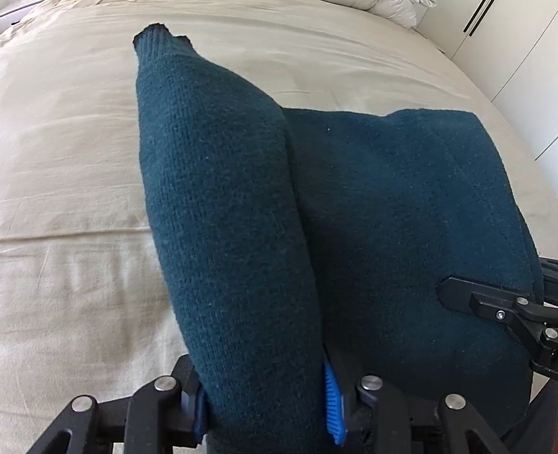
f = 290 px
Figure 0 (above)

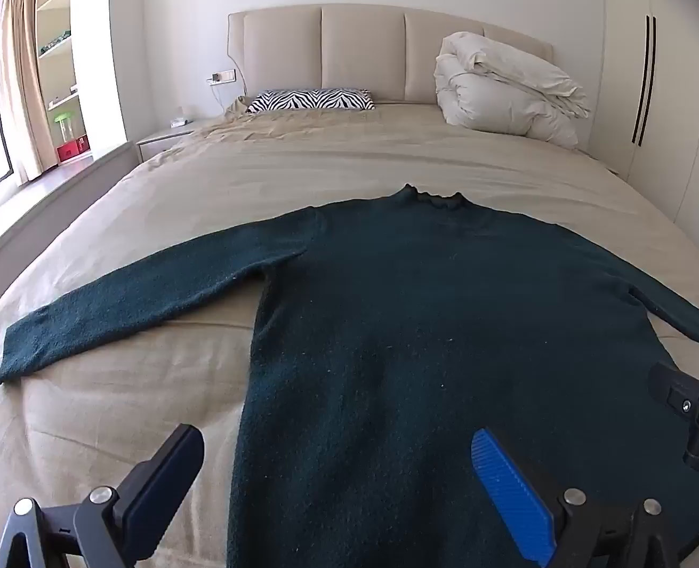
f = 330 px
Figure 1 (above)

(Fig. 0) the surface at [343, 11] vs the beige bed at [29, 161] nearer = beige bed at [29, 161]
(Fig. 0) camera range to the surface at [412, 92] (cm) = 54.1
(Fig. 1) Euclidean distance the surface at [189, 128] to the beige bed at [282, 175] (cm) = 150.5
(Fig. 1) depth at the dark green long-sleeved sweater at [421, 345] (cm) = 24.8
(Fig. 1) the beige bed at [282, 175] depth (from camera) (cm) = 56.5
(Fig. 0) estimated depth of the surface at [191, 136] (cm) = 9.4
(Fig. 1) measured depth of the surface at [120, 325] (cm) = 24.4
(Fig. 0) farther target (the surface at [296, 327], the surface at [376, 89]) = surface at [376, 89]
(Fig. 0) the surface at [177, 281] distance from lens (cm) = 8.7
